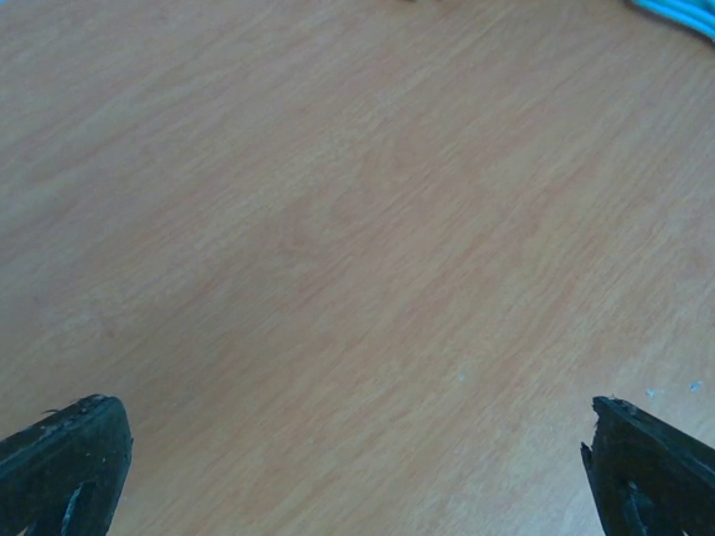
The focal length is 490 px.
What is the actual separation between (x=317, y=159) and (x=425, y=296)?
0.430 feet

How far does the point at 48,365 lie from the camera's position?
0.992ft

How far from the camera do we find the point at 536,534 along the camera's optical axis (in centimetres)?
27.7

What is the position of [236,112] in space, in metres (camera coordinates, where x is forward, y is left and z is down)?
(0.381, 0.096, -0.123)

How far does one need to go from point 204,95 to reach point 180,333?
0.640 feet

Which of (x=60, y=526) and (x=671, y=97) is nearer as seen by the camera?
(x=60, y=526)

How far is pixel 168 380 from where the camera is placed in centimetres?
30.2

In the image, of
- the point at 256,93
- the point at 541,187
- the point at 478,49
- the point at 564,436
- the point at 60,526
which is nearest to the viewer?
the point at 60,526

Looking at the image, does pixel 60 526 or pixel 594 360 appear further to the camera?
pixel 594 360

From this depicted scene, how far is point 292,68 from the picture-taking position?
0.40 meters

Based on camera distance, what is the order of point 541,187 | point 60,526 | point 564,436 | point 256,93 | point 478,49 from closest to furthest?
point 60,526, point 564,436, point 541,187, point 256,93, point 478,49

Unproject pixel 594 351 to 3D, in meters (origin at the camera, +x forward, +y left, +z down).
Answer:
(0.318, -0.153, 0.053)

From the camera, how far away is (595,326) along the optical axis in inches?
12.75

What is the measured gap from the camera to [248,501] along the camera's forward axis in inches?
10.94

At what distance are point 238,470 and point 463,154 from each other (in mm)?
267

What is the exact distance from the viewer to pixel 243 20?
0.42 meters

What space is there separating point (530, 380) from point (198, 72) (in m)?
0.34

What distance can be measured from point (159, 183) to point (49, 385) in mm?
151

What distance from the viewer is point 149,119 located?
0.38m

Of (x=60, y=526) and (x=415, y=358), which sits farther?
(x=415, y=358)

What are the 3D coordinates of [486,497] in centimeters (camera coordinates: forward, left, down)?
(28.3, -7.4, 13.1)

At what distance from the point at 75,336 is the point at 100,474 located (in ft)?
0.86

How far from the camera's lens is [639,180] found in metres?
0.37
